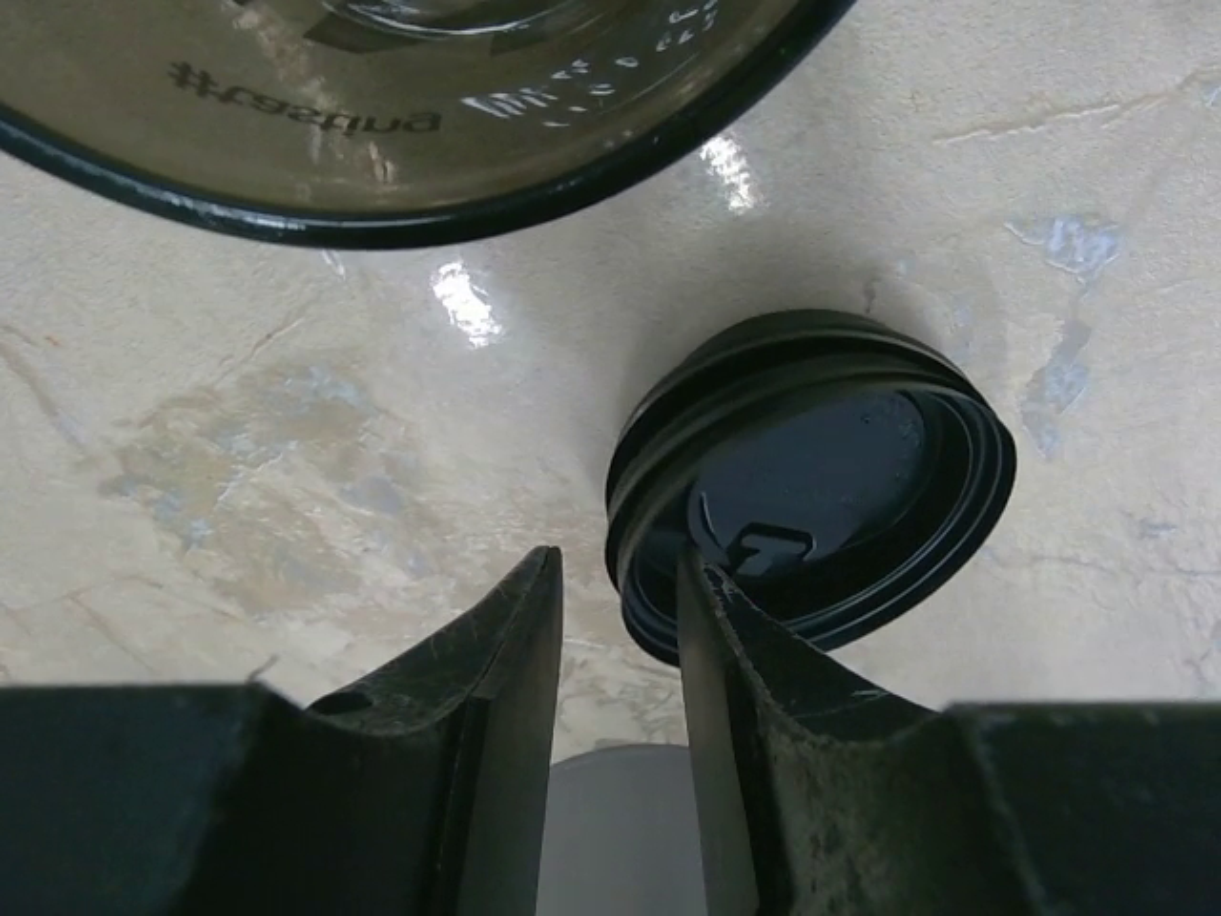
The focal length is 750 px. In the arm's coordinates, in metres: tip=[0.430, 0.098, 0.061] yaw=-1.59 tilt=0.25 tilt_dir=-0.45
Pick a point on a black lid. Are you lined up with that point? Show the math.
Black lid: pixel (825, 457)
Spot straight below the gripper: (612, 514)
Gap right in the image: about 0.052 m
Gap up in the image: about 0.000 m
Image right, in the arm's axes = (cos(yaw), sin(yaw)) = (cos(-1.59), sin(-1.59)) = (-0.019, -1.000)
Image up, in the arm's axes = (-sin(yaw), cos(yaw)) = (1.000, -0.019)
Move = gap right * image right + gap up * image up = 0.052 * (-0.019, -1.000) + 0.000 * (1.000, -0.019) = (-0.001, -0.052) m
Target = tip + move = (0.430, 0.098) + (-0.001, -0.052) = (0.429, 0.046) m
Length of the move = sqrt((-0.001)^2 + (-0.052)^2) = 0.052 m
Lined up (within 0.02 m)? 0.052 >= 0.02, so no
